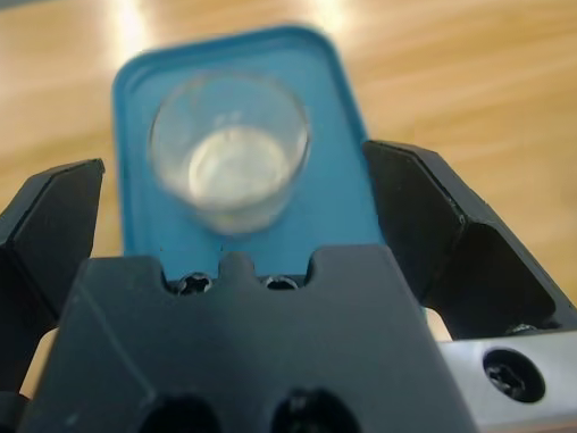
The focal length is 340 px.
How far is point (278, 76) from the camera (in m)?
0.251
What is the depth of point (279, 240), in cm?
21.2
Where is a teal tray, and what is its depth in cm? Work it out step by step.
Position in the image: (329, 92)
Edge pixels: (119, 179), (366, 138)
Size in the image = √((366 − 119)² + (179 − 138)²) = 250 px
Real size ≈ 17.0 cm
Depth = focal length × real size ÷ size in the image = 340 × 17.0 ÷ 250 = 23.1 cm
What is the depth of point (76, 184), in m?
0.102
